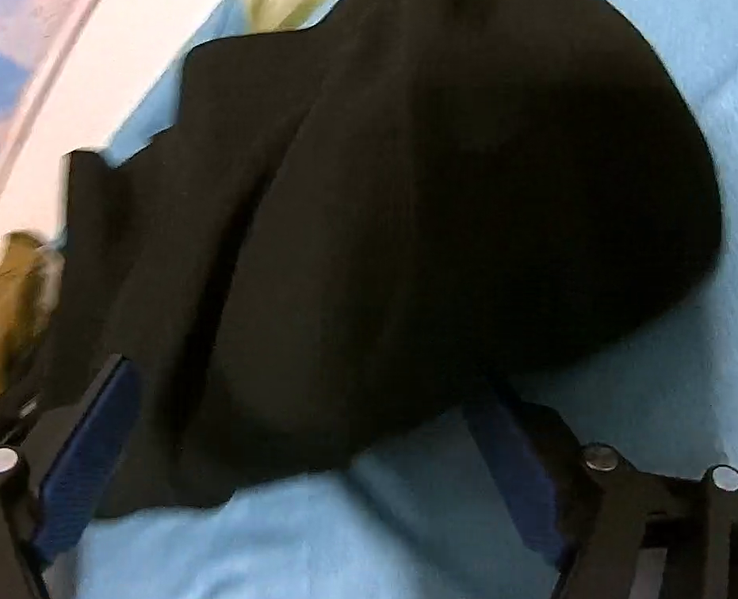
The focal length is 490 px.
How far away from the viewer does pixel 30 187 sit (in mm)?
434

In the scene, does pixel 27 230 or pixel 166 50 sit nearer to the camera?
pixel 166 50

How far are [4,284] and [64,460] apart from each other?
51.4 cm

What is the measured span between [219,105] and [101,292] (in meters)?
0.119

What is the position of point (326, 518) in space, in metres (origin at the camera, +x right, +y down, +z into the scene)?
(-0.012, 0.075, 0.154)

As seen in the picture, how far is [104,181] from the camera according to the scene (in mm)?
255

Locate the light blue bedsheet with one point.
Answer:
(732, 79)

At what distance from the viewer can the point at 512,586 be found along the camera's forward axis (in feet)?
0.368

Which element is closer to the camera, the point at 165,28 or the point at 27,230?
the point at 165,28

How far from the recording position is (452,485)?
13.8cm

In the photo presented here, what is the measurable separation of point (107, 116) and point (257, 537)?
16.20 inches

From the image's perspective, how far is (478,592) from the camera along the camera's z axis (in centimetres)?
11.6

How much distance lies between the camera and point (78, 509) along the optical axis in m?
0.074

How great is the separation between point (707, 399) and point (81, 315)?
0.907 ft

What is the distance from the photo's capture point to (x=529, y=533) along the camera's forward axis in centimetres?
8.1

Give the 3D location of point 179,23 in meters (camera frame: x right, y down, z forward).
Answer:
(-0.159, -0.236, 0.349)

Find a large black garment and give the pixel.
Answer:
(454, 198)

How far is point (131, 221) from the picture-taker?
0.254m

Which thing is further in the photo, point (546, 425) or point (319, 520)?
point (319, 520)
